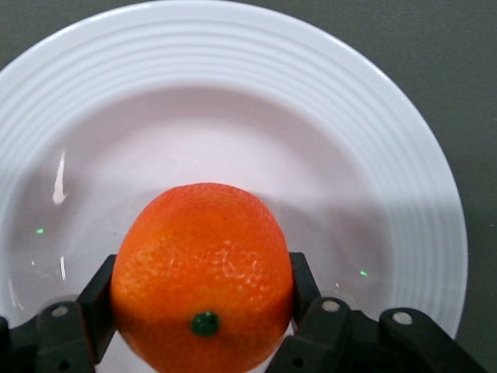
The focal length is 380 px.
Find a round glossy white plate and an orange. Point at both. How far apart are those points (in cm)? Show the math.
Round glossy white plate: pixel (210, 43), depth ≈ 15.0 cm
Orange: pixel (201, 274), depth ≈ 11.4 cm
Difference in the image plane ≈ 7.9 cm
Depth difference = 15.0 − 11.4 = 3.6 cm
Total distance = √(difference in the image plane² + depth difference²) = √(7.9² + 3.6²) = 8.7 cm
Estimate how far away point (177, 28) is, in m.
0.147
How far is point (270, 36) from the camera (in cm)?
15.0
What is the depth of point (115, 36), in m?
0.146
